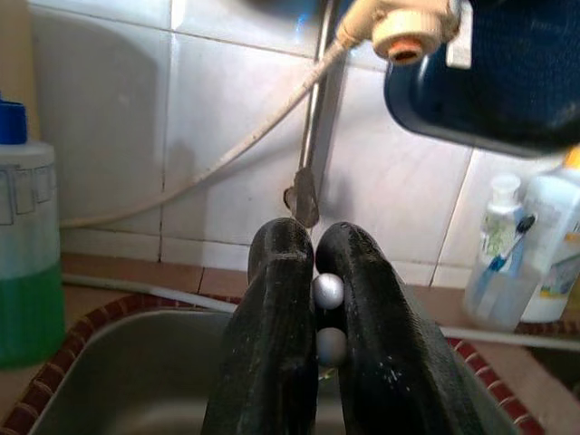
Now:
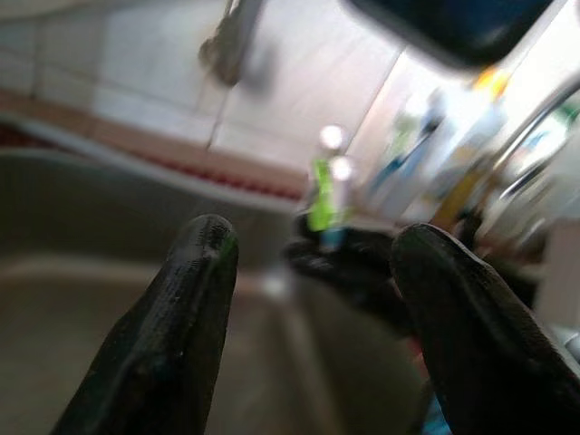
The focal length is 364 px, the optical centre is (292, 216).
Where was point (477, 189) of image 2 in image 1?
out of view
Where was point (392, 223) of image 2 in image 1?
[511, 331]
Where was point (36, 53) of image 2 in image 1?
[159, 229]
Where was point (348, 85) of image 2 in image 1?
[425, 195]
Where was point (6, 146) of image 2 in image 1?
[139, 310]
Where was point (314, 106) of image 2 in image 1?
[396, 221]
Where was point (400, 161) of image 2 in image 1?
[501, 261]
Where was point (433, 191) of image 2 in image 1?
[552, 287]
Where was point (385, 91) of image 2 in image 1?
[465, 193]
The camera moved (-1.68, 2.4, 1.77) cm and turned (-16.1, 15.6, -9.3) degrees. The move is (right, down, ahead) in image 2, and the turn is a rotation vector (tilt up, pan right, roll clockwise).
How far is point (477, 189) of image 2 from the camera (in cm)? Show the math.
In image 1: out of view, so can't triangulate
Depth ≈ 61.6 cm
